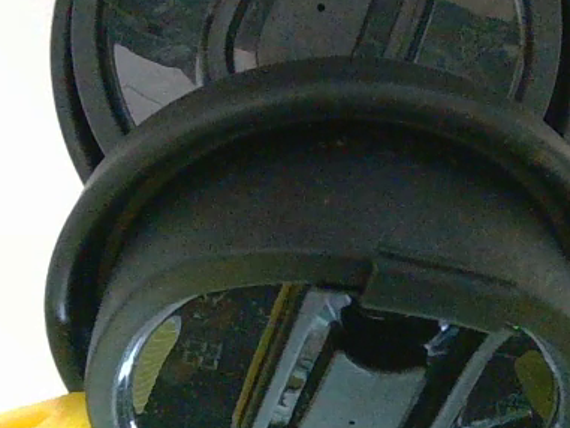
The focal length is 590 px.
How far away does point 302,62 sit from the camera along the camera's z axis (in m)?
0.073

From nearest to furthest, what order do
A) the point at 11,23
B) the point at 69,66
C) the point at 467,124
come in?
the point at 467,124 < the point at 69,66 < the point at 11,23

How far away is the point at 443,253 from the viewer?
0.062 metres

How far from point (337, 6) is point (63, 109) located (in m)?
0.048

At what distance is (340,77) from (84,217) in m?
0.038

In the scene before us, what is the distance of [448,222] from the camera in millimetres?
65

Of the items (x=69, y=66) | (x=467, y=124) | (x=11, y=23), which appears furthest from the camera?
(x=11, y=23)

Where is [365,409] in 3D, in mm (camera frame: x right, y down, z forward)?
(11, 26, 78)

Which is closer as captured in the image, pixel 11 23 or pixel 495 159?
pixel 495 159

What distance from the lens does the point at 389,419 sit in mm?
79

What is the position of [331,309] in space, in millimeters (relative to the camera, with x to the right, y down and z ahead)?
(6, 11, 70)

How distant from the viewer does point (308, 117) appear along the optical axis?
7.0cm

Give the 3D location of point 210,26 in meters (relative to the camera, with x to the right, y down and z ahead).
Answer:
(-0.010, -0.026, 0.084)

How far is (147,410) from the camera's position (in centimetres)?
8.4

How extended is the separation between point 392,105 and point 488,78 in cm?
2.1

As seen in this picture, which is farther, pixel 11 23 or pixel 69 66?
pixel 11 23

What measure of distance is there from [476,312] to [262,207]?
2.6cm

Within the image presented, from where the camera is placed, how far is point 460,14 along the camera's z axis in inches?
3.14

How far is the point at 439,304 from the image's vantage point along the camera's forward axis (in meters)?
0.062

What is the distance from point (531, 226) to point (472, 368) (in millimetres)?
19

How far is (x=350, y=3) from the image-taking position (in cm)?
8.1

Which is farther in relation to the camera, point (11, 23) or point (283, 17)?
point (11, 23)
